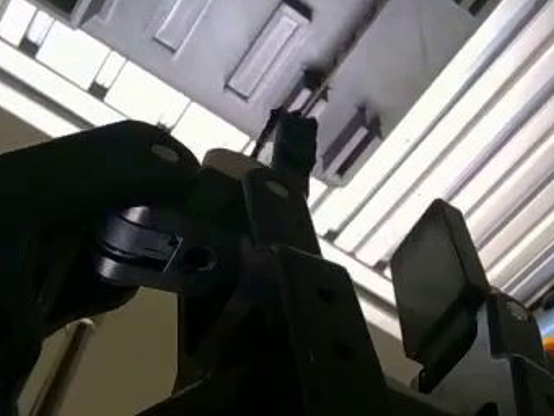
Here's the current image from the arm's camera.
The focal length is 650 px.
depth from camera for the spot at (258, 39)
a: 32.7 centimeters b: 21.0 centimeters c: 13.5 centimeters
a
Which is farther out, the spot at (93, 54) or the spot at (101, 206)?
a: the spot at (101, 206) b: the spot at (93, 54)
b
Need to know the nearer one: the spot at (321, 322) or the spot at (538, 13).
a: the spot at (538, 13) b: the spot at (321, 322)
b
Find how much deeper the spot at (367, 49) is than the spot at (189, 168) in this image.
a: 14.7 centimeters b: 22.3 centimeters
b
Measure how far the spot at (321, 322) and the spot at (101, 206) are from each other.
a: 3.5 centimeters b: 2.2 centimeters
a
